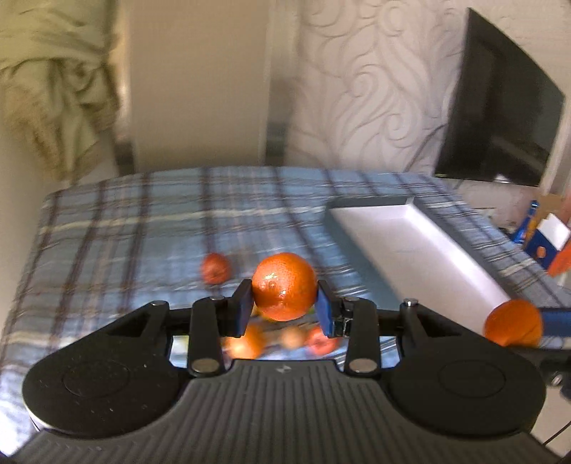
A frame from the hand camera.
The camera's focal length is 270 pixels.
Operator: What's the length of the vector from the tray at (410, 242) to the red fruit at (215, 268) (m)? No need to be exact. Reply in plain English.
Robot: distance from the tray at (410, 242) to the red fruit at (215, 268) is roughly 0.29 metres
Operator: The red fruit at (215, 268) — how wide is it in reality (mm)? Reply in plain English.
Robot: The red fruit at (215, 268) is approximately 36 millimetres in width.
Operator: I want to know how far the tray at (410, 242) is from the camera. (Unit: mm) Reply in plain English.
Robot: Relative to the camera, the tray at (410, 242) sits at a depth of 376 millimetres.
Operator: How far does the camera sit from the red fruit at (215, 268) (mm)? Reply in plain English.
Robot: Along the camera's viewing axis, the red fruit at (215, 268) is 279 millimetres out.
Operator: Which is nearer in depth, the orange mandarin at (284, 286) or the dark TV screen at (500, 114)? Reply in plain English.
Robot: Of the orange mandarin at (284, 286) and the dark TV screen at (500, 114), the one in front from the camera's view is the orange mandarin.
